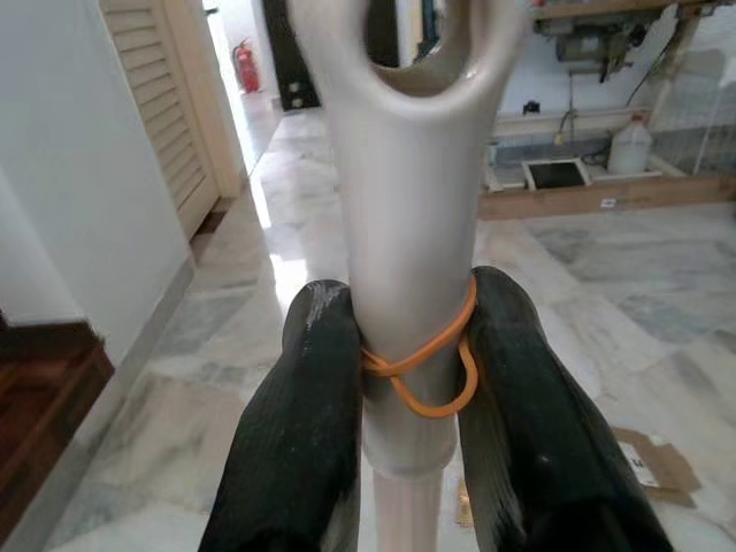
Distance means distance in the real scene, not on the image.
direct distance the spot at pixel [40, 435]–the spot at pixel [423, 535]: 1.01 meters
nearer the camera, the spot at pixel [360, 283] or the spot at pixel [634, 430]: the spot at pixel [360, 283]
camera range to the spot at pixel [40, 435]: 0.88 meters
